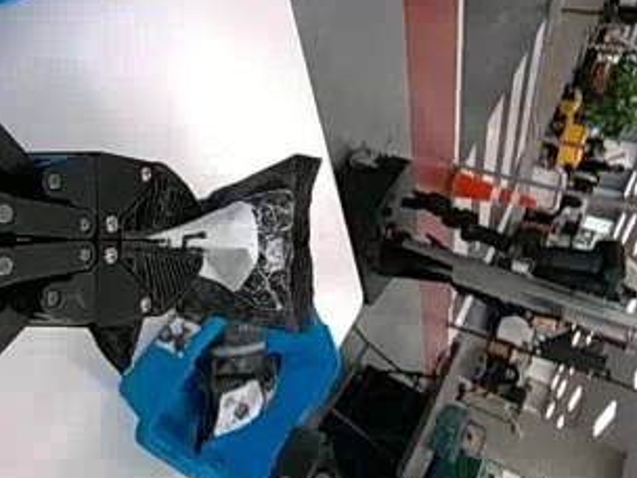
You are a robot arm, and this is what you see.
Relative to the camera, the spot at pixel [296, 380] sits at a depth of 68.7 centimetres.
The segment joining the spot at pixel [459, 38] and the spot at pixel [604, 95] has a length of 824.4 centimetres.
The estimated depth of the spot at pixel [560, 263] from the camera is 169.4 centimetres.
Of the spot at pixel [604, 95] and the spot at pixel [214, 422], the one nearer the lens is the spot at pixel [214, 422].
